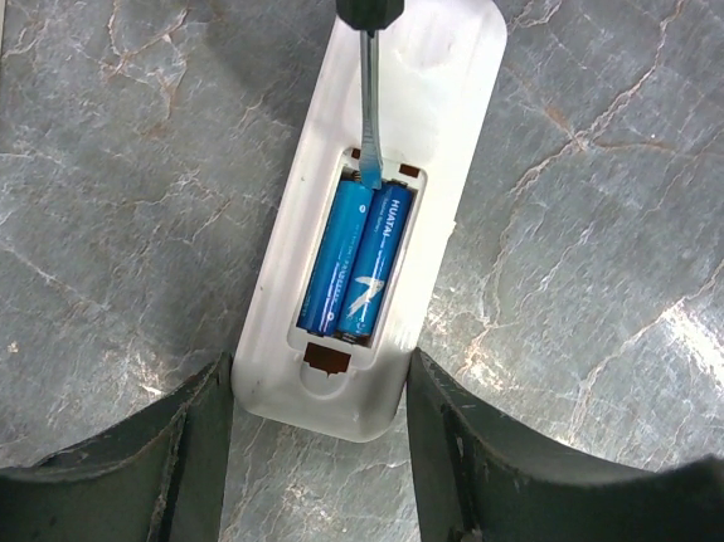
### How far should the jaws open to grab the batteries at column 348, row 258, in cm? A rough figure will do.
approx. 2cm

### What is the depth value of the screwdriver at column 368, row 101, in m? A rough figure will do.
approx. 0.12m

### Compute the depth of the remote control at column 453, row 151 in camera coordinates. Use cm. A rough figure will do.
approx. 14cm

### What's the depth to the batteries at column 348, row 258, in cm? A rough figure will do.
approx. 14cm

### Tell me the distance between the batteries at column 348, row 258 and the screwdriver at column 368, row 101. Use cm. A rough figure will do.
approx. 4cm

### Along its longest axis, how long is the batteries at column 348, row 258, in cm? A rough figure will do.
approx. 4cm

